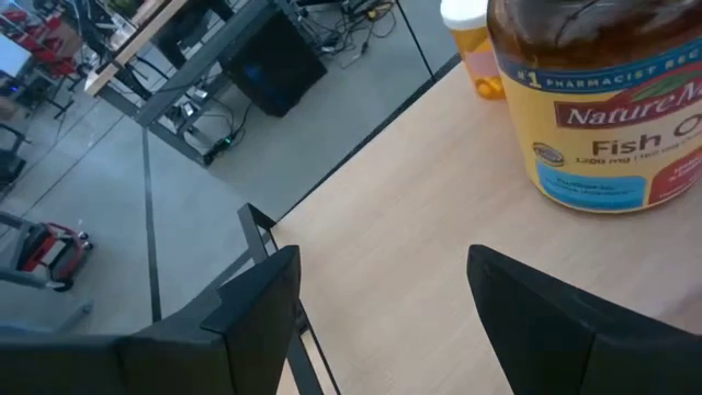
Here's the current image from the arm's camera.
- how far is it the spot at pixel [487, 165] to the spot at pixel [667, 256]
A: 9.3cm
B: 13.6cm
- A
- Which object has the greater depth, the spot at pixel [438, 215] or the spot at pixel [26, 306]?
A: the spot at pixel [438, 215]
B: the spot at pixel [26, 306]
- B
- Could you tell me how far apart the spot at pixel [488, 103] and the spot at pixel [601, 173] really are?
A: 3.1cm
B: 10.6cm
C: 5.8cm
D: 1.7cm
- B
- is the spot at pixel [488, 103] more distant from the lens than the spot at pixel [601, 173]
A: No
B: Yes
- B
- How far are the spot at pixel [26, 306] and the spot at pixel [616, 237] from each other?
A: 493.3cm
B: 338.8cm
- B
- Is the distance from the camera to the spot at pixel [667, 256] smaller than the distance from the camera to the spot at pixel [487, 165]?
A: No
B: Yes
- B
